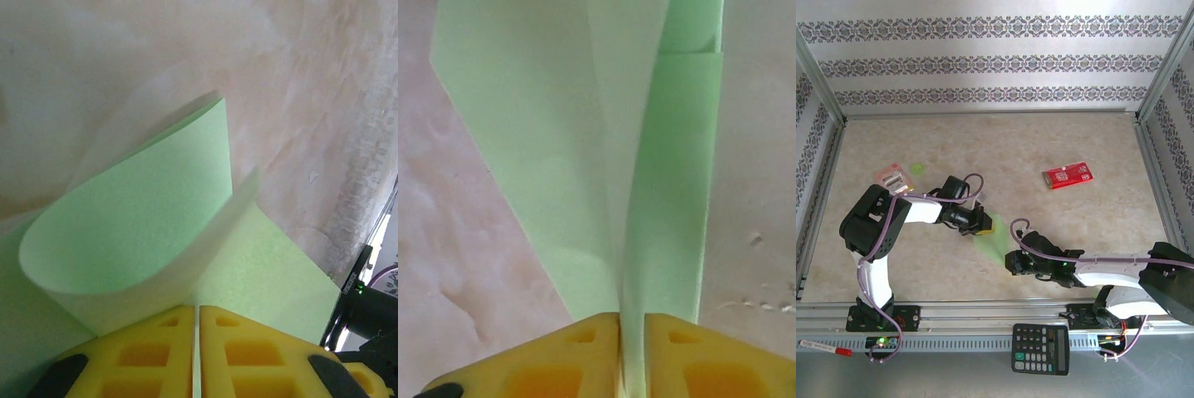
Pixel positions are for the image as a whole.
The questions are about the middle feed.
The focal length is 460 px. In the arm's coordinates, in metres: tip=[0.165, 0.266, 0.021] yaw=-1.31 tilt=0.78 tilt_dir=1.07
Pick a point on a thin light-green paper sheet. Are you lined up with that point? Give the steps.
Thin light-green paper sheet: at (561, 112)
Going straight down, the gripper lands at: (667, 321)
Gap right in the image: about -0.033 m
Gap up in the image: about 0.051 m
Image right, in the arm's axes = (cos(yaw), sin(yaw)) = (cos(-1.31), sin(-1.31)) = (0.258, -0.966)
Image up, in the arm's axes = (-sin(yaw), cos(yaw)) = (0.966, 0.258)
Move = gap right * image right + gap up * image up = -0.033 * (0.258, -0.966) + 0.051 * (0.966, 0.258) = (0.041, 0.045) m
Target = tip + move = (0.165, 0.266) + (0.041, 0.045) = (0.206, 0.311) m
Distance to move = sqrt(0.041^2 + 0.045^2) = 0.061 m
Lined up (within 0.02 m)? 0.061 >= 0.02, so no
